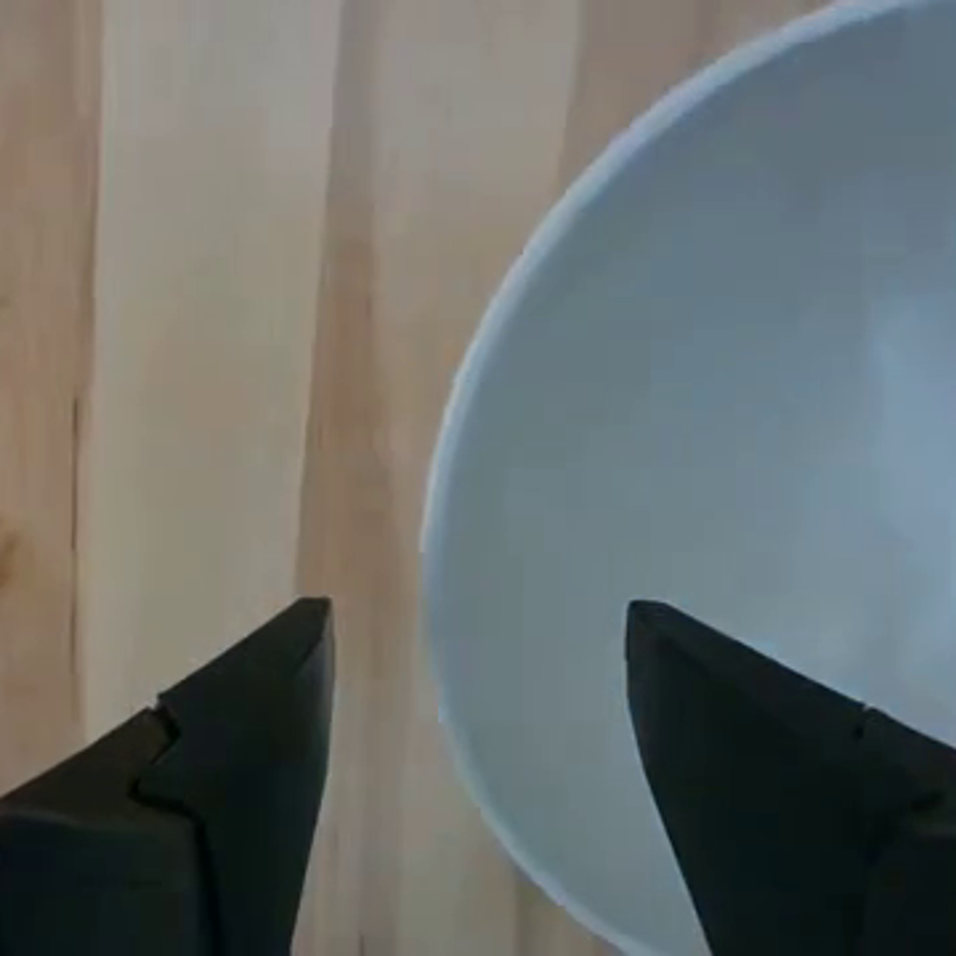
1. How far must I translate sideways so my jaws align with the white bowl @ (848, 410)?
Right by 3.0 inches.
2. How far does the hand need to go straight ahead to be even with the white bowl?
2.7 inches.
